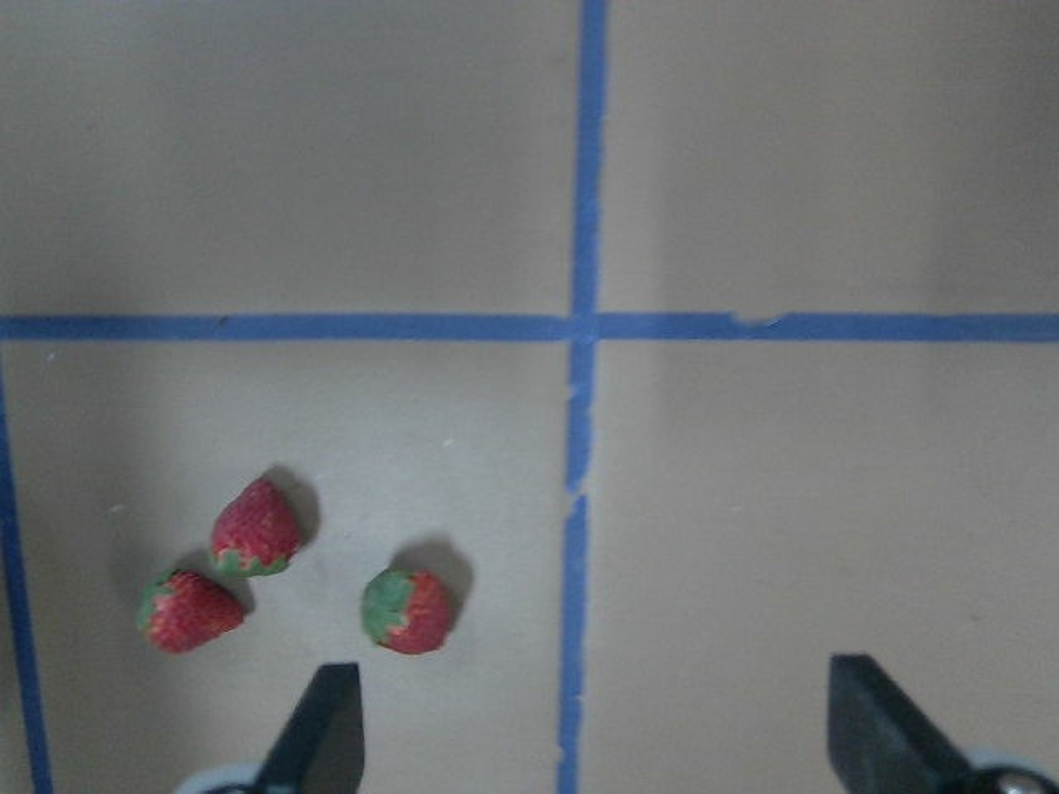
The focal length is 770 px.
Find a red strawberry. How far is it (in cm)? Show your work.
Position in the image: (186, 611)
Endpoints: (155, 582), (213, 639)
Apparent span = sqrt((213 - 155)^2 + (639 - 582)^2) = 81 px
True span ≈ 3.1 cm
Distance = focal length * true span / apparent span = 770 * 3.1 / 81 = 29.5 cm
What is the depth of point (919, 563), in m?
0.281
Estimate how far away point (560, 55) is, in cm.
26.1
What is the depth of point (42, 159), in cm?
28.8
